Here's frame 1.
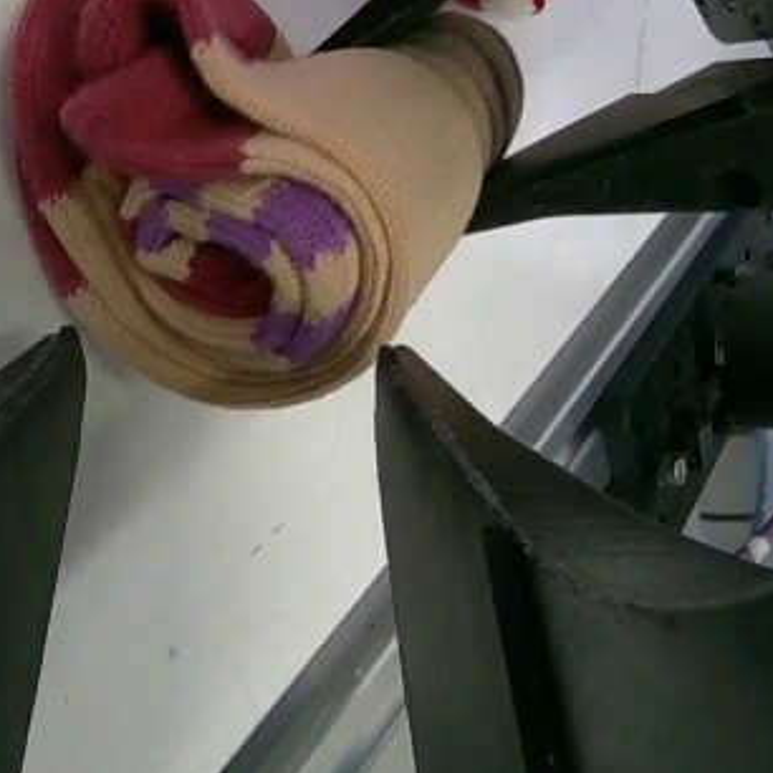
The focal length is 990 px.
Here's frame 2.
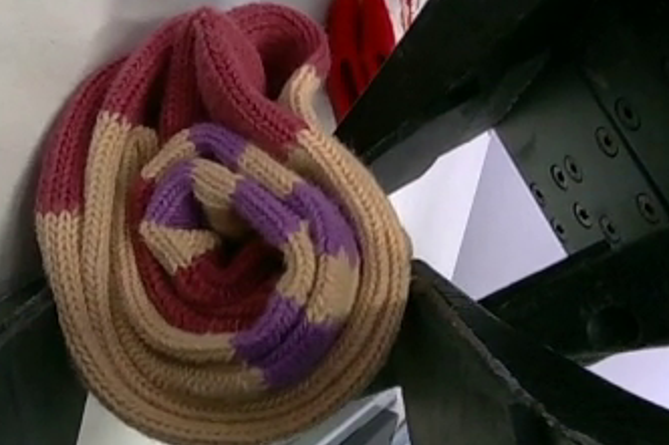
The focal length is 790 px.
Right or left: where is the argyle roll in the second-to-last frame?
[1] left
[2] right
1
